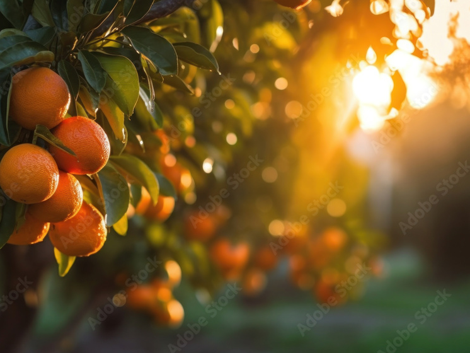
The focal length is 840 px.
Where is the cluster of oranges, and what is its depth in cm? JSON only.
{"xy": [54, 167], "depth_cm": 98.3}
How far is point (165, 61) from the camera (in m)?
1.017
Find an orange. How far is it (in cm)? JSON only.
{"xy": [38, 98], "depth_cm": 96.8}
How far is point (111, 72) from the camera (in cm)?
101.1
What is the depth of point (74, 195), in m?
1.013
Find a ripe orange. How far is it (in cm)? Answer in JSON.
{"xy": [81, 145], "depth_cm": 98.9}
